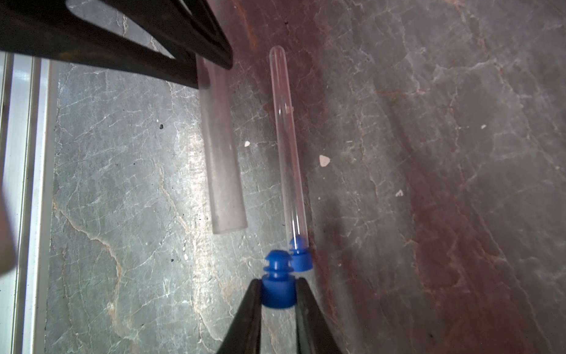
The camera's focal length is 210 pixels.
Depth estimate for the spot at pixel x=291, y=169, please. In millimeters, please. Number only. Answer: 164
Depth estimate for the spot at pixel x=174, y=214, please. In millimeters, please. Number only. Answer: 163
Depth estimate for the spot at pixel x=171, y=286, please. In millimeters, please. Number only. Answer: 155
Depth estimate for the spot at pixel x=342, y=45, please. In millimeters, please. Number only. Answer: 177
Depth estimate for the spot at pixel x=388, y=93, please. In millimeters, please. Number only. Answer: 169
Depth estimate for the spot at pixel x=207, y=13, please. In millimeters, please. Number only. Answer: 99
